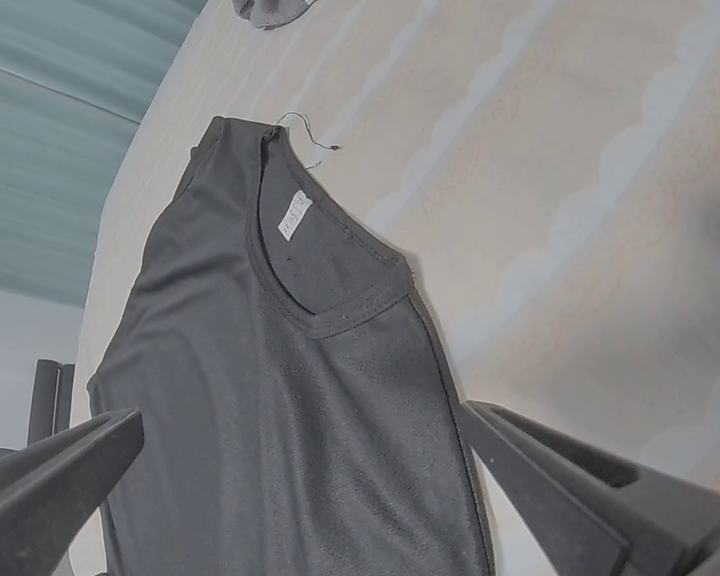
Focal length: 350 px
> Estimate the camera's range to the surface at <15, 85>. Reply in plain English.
The camera sees the surface at <15, 85> at a depth of 85 centimetres.
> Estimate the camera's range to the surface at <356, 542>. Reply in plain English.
The camera sees the surface at <356, 542> at a depth of 14 centimetres.
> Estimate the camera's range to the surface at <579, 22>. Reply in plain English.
The camera sees the surface at <579, 22> at a depth of 12 centimetres.
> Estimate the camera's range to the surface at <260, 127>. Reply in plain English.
The camera sees the surface at <260, 127> at a depth of 28 centimetres.
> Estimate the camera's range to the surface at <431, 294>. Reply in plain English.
The camera sees the surface at <431, 294> at a depth of 16 centimetres.
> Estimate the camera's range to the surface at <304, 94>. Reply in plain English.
The camera sees the surface at <304, 94> at a depth of 26 centimetres.
